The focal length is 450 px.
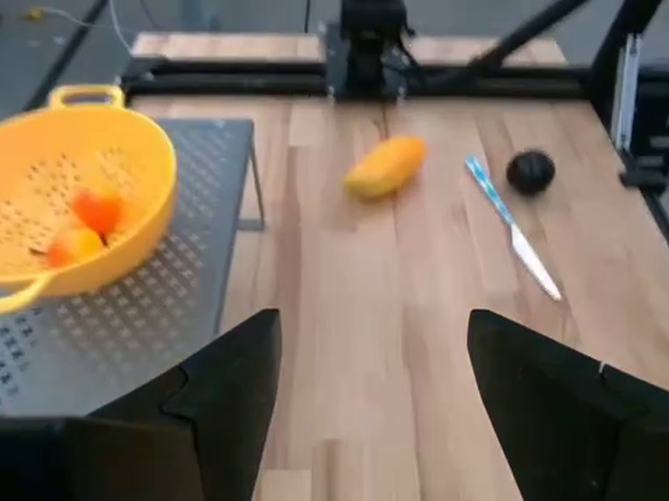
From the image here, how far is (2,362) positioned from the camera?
0.910ft

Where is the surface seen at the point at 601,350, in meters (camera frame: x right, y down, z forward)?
(0.272, 0.102, 0.455)

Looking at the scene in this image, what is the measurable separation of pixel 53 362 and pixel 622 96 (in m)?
0.747

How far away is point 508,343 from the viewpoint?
85 mm

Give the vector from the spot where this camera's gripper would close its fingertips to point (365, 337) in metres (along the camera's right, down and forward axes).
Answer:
(0.021, 0.068, 0.349)

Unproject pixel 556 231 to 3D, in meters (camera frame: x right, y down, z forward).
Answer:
(0.272, -0.023, 0.548)

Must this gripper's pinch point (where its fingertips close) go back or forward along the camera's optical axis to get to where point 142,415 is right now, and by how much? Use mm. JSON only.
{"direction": "back", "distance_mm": 50}

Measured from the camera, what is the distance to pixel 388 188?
55.6cm

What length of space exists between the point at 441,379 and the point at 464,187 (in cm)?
26.9

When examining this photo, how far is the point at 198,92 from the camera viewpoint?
700 millimetres

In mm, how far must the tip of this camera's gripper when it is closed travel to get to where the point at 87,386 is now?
232

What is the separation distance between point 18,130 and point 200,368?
1.085 feet

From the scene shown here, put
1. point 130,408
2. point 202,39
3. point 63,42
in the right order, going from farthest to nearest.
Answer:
point 63,42 > point 202,39 > point 130,408

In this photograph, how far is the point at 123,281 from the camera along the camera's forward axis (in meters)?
0.315

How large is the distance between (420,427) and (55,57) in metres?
2.645

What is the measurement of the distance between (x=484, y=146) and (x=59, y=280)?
560mm

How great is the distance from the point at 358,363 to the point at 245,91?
0.469 metres

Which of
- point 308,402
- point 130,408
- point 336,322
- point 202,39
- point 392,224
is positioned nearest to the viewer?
point 130,408

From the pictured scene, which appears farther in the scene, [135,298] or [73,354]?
[135,298]

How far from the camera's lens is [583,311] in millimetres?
481

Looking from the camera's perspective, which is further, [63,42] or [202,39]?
[63,42]

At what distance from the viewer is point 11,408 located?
0.259m

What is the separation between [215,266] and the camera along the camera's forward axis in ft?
1.070

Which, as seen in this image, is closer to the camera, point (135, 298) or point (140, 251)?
point (140, 251)

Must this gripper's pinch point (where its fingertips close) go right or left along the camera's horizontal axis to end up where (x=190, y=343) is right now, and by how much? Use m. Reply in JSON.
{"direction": "left", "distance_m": 0.103}

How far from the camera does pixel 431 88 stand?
692 mm

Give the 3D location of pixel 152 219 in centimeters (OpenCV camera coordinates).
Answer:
(-10.7, -1.8, 26.6)
